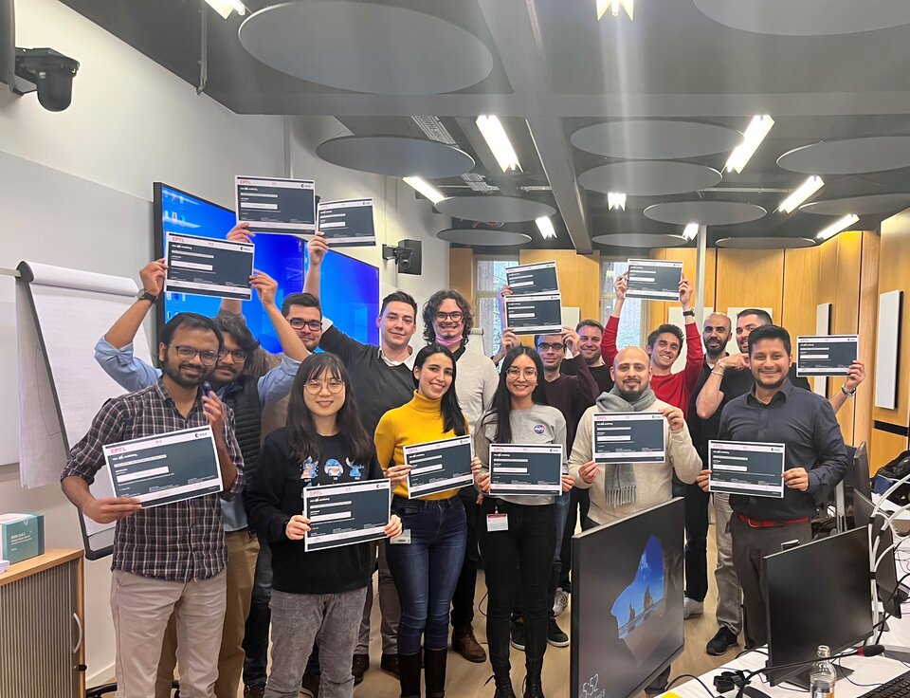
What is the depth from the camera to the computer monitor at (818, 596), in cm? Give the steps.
Opposite edges: (865, 527), (772, 685)
Real size across the view ≈ 45.2 cm
Size in pixels = √((865 - 772)² + (685 - 527)²) = 183 px
Focal length ≈ 640 px
Depth = focal length × real size / size in pixels = 640 × 45.2 / 183 = 158.1 cm
